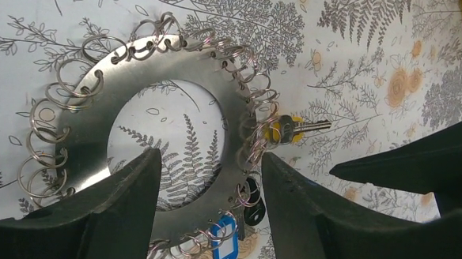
1. The gripper needs to line up with the blue tag at (225,255); what side-to-side move does that take in cm?
Something like 1.1 centimeters right.
